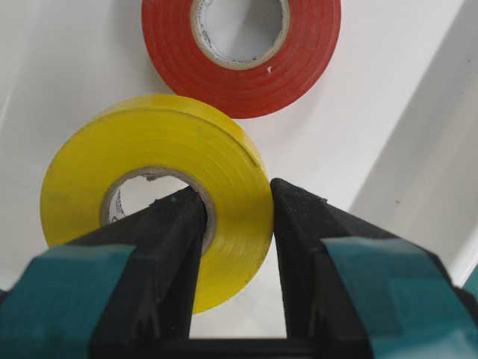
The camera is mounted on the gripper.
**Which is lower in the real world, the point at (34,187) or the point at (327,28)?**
the point at (34,187)

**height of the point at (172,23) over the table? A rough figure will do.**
2 cm

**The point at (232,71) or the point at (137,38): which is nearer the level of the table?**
the point at (137,38)

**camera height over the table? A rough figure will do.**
21 cm

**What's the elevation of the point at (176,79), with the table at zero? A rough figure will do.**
2 cm

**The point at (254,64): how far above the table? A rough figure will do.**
2 cm

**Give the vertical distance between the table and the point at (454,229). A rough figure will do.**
3 cm

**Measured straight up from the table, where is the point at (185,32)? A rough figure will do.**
2 cm

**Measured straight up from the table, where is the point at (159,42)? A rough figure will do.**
2 cm

